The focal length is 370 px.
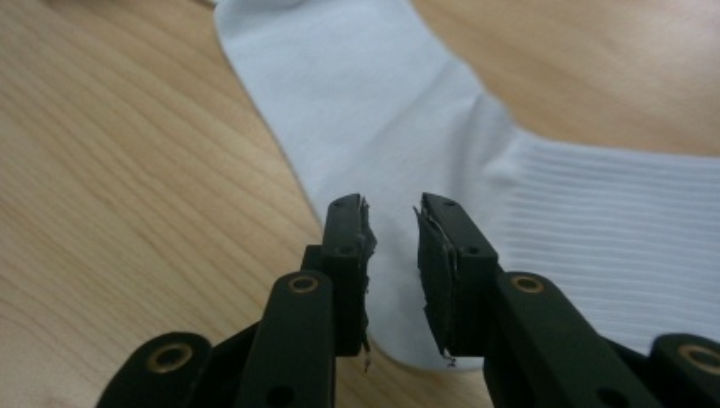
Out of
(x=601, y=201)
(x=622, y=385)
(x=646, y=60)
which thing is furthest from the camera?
(x=646, y=60)

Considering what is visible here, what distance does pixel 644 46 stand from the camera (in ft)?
0.502

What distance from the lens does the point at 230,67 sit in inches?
6.58

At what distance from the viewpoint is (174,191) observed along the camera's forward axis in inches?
5.75

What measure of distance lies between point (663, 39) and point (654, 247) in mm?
93

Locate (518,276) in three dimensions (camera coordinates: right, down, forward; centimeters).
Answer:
(3.2, 1.4, 7.3)

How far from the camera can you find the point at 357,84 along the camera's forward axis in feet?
0.518

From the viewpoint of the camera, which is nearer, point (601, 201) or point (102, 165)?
point (601, 201)

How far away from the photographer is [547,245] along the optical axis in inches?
4.95

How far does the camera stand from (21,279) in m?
0.138

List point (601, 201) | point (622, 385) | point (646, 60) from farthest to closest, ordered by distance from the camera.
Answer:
point (646, 60), point (601, 201), point (622, 385)

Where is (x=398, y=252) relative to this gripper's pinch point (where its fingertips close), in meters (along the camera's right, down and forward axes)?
(0.004, 0.010, 0.015)

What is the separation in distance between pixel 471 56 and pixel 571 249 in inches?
3.49

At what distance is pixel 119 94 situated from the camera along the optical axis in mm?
167

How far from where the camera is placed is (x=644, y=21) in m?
0.158

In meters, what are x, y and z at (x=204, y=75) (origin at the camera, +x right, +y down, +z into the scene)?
(-0.070, -0.058, 0.167)

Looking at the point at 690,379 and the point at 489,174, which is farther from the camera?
the point at 489,174

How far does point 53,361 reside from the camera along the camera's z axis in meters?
0.126

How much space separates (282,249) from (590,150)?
12.0 centimetres

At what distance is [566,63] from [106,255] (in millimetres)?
198

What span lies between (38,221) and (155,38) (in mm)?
98

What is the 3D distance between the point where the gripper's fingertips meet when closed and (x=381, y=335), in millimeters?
37

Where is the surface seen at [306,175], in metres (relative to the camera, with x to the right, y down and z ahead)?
(-0.020, -0.011, 0.143)

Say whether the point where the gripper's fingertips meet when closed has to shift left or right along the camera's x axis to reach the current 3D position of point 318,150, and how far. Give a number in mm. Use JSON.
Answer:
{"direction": "left", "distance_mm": 25}

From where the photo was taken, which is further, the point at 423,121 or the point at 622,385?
the point at 423,121

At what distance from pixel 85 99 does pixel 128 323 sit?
0.353 feet

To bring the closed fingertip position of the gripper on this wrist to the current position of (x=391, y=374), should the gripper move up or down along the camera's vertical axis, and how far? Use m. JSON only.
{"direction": "down", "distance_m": 0.047}
